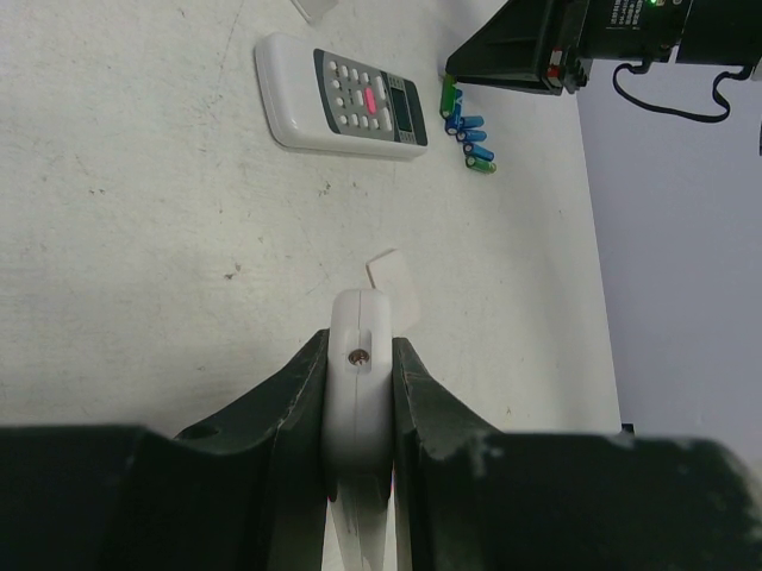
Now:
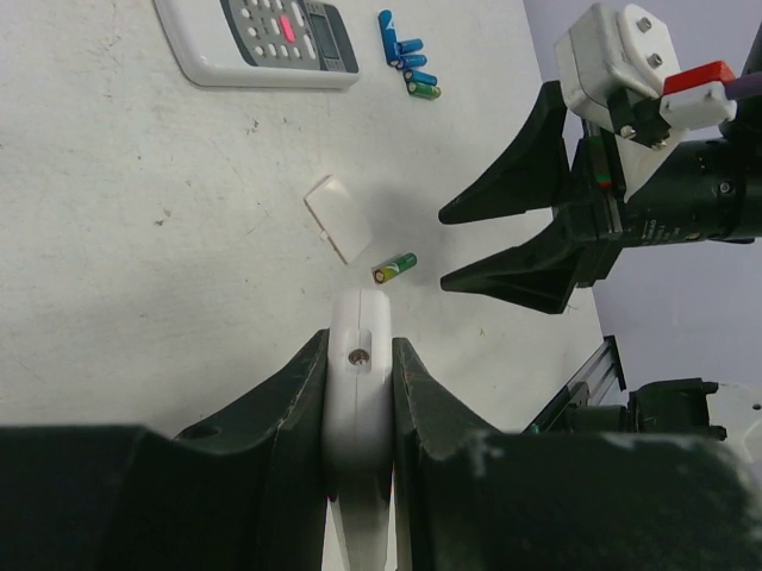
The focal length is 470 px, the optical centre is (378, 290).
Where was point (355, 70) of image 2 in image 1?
[424, 143]
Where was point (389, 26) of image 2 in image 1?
[457, 102]
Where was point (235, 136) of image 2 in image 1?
[308, 196]
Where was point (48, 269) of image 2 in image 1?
[123, 314]
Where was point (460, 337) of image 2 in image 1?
[488, 414]
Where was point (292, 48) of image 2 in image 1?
[372, 119]
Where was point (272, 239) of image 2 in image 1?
[328, 301]
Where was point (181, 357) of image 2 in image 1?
hidden
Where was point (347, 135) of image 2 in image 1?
[407, 203]
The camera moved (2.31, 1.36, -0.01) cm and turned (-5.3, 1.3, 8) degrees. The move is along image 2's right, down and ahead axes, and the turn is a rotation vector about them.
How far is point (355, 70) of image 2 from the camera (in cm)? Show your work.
Match in image 1: (424, 143)
Lens distortion: small
With the camera's turn undone = (424, 143) rotated by (5.3, -1.3, -8) degrees = (390, 90)
Shift in x = 390 − 355 = 35 px
Pixels from centre = 390 − 378 = 12 px
Depth = (focal length × move right − pixels from centre × move ahead) ÷ shift = (470 × 2.31 − 12 × (-0.01)) ÷ 35 = (1085.7 − (-0.12)) ÷ 35 = 1085.82 ÷ 35 = 31.0 cm
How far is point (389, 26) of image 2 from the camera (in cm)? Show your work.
Match in image 1: (457, 102)
Lens distortion: small
With the camera's turn undone = (457, 102) rotated by (5.3, -1.3, -8) degrees = (418, 41)
Shift in x = 418 − 389 = 29 px
Pixels from centre = 418 − 378 = 40 px
Depth = (focal length × move right − pixels from centre × move ahead) ÷ shift = (470 × 2.31 − 40 × (-0.01)) ÷ 29 = (1085.7 − (-0.4)) ÷ 29 = 1086.1 ÷ 29 = 37.5 cm
